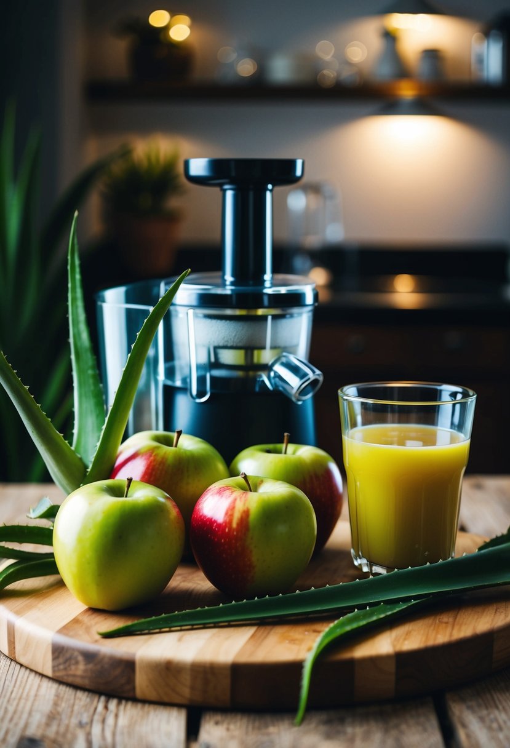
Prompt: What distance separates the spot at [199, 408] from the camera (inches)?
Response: 37.1 in

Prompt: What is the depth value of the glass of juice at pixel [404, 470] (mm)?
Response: 870 mm

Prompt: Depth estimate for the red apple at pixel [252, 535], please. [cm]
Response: 79.7 cm

